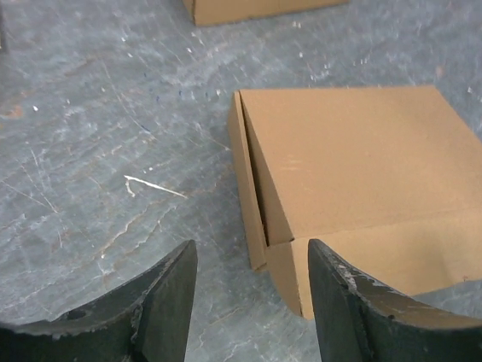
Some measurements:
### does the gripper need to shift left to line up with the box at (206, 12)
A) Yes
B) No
A) Yes

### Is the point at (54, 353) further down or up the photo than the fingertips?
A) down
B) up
A) down

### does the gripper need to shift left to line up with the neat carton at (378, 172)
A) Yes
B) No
B) No

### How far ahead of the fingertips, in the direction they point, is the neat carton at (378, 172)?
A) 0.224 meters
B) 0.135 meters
B) 0.135 meters

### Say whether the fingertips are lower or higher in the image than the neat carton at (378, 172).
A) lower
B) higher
A) lower

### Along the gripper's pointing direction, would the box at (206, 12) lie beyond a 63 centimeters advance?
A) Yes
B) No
B) No

